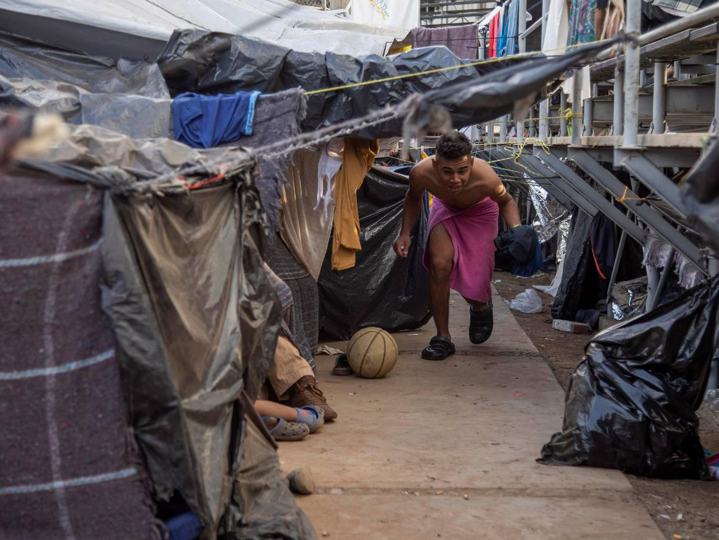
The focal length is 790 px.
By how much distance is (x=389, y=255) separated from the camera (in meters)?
8.30

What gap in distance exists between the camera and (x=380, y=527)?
3813mm

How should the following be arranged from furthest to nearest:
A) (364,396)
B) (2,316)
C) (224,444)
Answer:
(364,396), (224,444), (2,316)

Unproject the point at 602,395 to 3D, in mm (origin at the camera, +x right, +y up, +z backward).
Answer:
(1403, -721, -4581)

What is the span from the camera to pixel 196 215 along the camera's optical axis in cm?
324

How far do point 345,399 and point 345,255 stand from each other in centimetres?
122

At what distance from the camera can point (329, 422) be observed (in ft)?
18.0

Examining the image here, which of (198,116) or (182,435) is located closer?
(182,435)

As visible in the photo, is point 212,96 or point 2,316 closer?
point 2,316

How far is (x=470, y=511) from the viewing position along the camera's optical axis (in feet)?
13.2

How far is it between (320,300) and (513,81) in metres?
5.02

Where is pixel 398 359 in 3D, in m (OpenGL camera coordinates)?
(0.36, -0.83, -7.37)

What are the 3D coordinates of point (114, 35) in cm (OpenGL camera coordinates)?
(-178, 170, -574)

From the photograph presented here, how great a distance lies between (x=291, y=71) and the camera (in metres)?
5.66

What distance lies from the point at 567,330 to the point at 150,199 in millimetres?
6955

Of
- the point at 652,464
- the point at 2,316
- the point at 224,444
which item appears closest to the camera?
the point at 2,316

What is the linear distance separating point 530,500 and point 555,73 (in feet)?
7.27

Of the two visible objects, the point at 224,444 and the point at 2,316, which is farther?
the point at 224,444

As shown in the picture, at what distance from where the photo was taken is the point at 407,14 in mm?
12924

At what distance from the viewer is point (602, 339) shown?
4.72 m

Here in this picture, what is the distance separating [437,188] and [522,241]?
2.58 m

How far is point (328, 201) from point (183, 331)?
121 inches

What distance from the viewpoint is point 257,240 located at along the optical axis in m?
3.75
